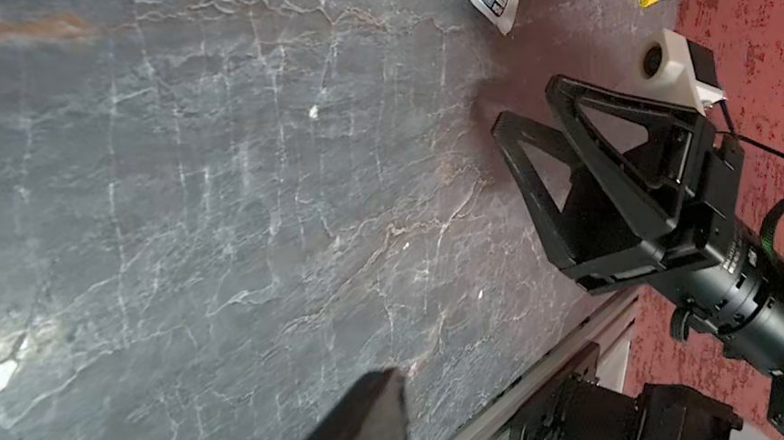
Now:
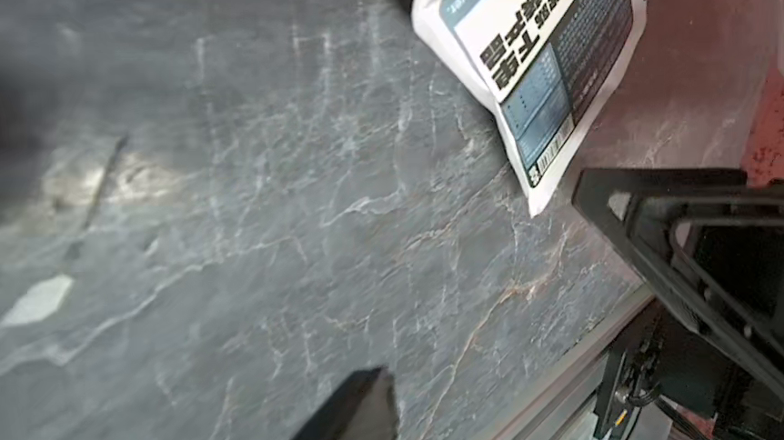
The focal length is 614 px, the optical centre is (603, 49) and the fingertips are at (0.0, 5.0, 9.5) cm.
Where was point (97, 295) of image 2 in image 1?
[34, 375]
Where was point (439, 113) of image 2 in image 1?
[305, 217]
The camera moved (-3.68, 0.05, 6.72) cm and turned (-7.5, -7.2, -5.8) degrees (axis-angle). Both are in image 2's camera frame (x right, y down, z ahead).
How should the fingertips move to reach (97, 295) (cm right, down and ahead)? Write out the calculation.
Same point in image 1: (34, 375)
Lens distortion: small, but non-square pixels can throw off triangulation
Depth by eye ~ 10.4 cm
Right of the camera ~ -8.6 cm
Down from the camera ~ 3.9 cm
Offset = (right, down, depth) - fingertips = (-8.6, 3.9, 10.4) - (0.0, 5.0, 9.5) = (-8.6, -1.1, 0.9) cm
Would the fingertips close on that exact spot? no
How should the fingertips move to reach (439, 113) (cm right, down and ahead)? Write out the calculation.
Same point in image 1: (305, 217)
Lens distortion: small
With the camera's turn undone = (305, 217) rotated by (7.5, 7.2, 5.8) degrees = (391, 102)
Shift in x = 391 - 439 = -48 px
Pixels from centre = 391 - 603 = -212 px
Depth = (focal length * move right - pixels from centre * move ahead) / shift = (614 * (-3.68) - (-212) * 6.72) / (-48) = (-2259.52 - (-1424.64)) / (-48) = -834.88 / (-48) = 17.4 cm
Right of the camera = (x - centre x) * depth / focal length = (439 - 603) * 17.4 / 614 = -4.6 cm
Down from the camera = (y - centre y) * depth / focal length = (113 - 49) * 17.4 / 614 = 1.8 cm
Offset = (right, down, depth) - fingertips = (-4.6, 1.8, 17.4) - (0.0, 5.0, 9.5) = (-4.6, -3.2, 7.9) cm
Would the fingertips close on that exact spot? no
